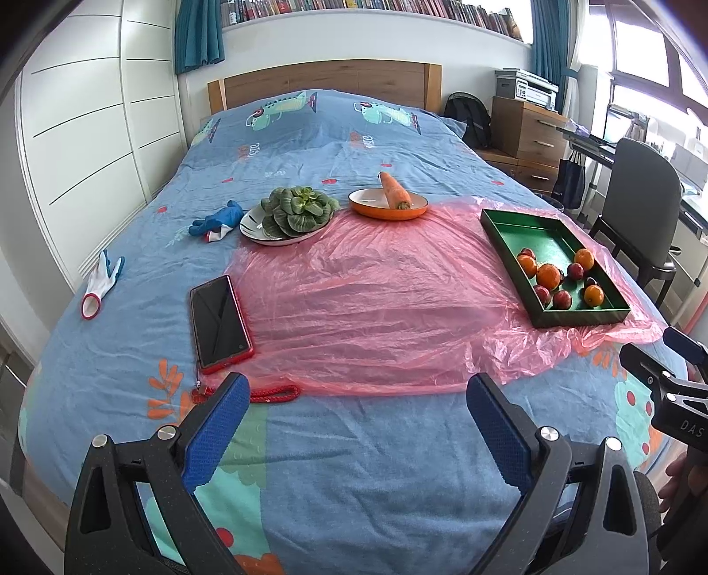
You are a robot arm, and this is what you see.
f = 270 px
Q1. So how far away from us is the carrot near [394, 189] in this picture? Tell me briefly.
A1. 0.543m from the camera.

Q2. Camera-to-red-cased phone near [219, 321] range? Tell me briefly.
A2. About 0.337m from the camera.

Q3. Please report the distance between the lens and the green tray near [522, 228]. Tell me briefly.
A3. 0.509m.

Q4. Which is closest to the camera between the surface at [275, 329] and the blue glove near [217, 219]? Tell me briefly.
A4. Pretty sure it's the surface at [275, 329].

Q5. quick q: the orange plate near [376, 210] under 1m from the cam? (yes/no)
A5. Yes.

Q6. Who is nearer to the camera, the surface at [277, 408] or the surface at [236, 125]? Tell me briefly.
A6. It looks like the surface at [277, 408] is nearer.

Q7. what is distance of the surface at [373, 216] to the camera
Tell me briefly.
A7. I'd say 0.520m.

